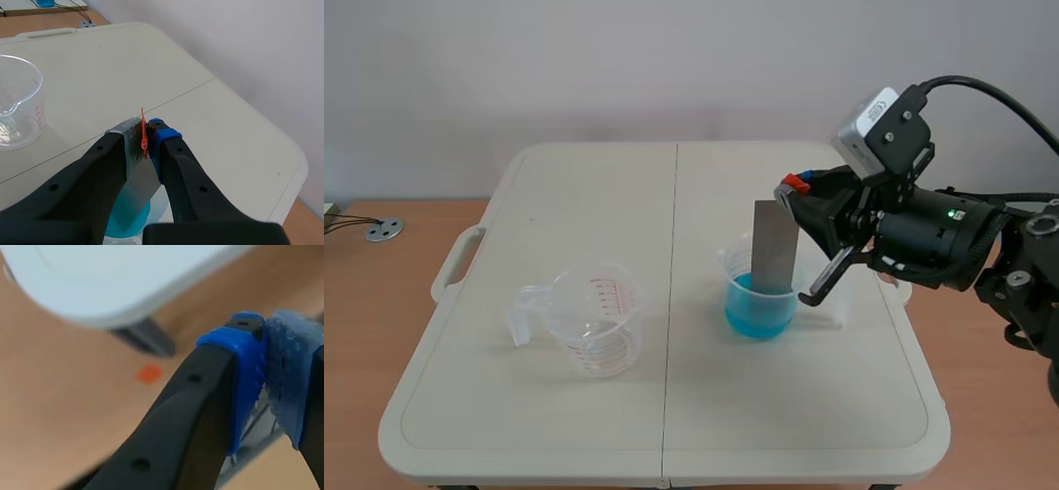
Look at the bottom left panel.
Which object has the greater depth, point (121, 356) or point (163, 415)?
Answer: point (121, 356)
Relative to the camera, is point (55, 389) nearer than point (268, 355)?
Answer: No.
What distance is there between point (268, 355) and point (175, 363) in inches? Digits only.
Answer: 14.0
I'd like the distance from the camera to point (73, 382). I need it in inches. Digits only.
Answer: 20.1
